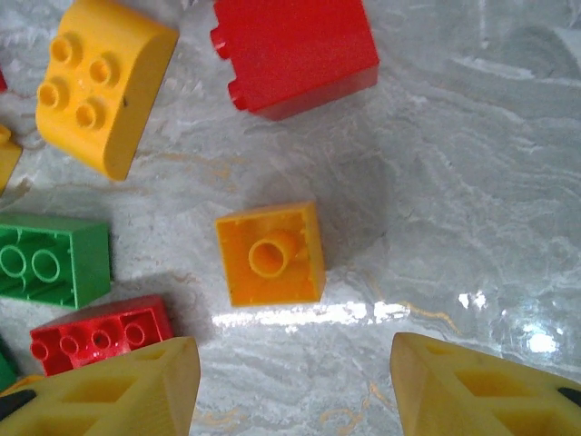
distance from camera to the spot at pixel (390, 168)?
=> 0.125 meters
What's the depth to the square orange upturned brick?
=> 0.122 meters
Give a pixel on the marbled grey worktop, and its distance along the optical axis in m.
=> (472, 136), 0.118 meters
